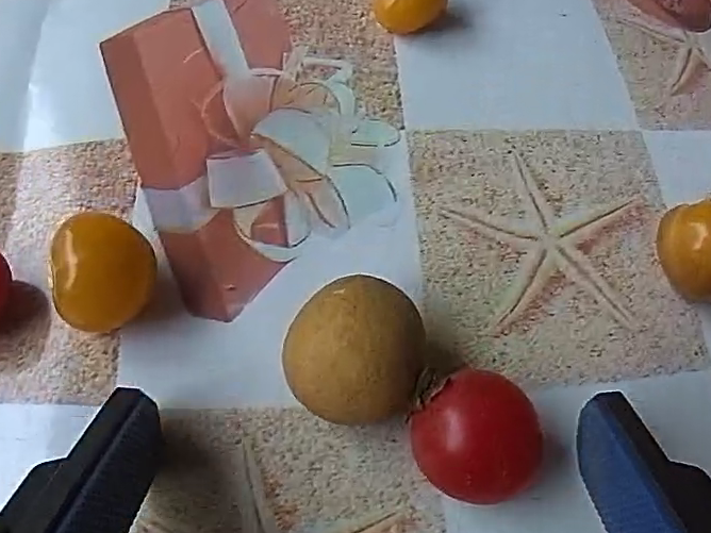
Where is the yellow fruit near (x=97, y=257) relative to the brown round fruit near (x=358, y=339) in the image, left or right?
left

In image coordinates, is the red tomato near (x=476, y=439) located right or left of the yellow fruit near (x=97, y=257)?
right

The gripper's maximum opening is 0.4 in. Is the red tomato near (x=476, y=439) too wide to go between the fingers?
yes

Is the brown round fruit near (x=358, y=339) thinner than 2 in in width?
yes

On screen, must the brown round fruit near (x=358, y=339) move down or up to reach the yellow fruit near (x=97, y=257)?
up

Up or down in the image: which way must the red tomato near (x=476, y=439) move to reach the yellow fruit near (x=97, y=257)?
up

